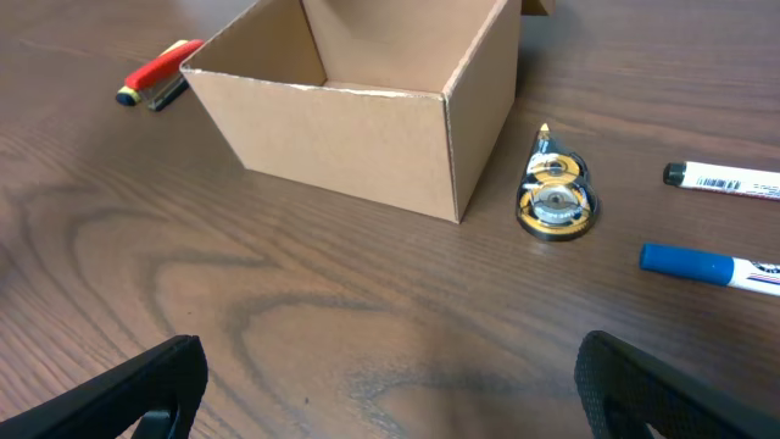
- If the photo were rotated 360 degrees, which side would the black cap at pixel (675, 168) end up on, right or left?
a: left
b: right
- b
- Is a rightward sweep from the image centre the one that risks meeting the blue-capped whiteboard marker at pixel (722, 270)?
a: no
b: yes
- b
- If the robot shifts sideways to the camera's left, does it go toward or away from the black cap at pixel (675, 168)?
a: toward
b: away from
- b
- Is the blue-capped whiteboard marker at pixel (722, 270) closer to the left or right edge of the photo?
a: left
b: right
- b
